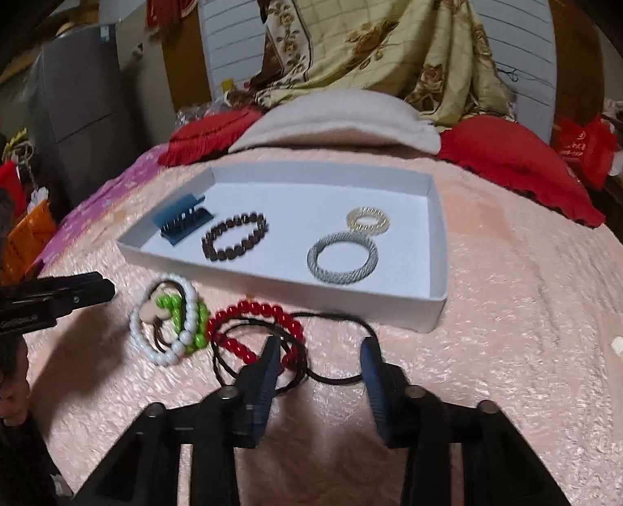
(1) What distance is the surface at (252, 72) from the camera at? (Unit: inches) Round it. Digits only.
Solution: 41
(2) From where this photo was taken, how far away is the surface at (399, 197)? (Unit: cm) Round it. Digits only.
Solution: 29
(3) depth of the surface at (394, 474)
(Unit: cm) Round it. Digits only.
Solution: 8
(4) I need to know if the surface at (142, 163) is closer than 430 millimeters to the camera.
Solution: nope
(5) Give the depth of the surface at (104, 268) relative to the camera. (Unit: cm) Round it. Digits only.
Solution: 25
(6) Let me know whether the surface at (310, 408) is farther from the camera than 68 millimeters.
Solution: yep
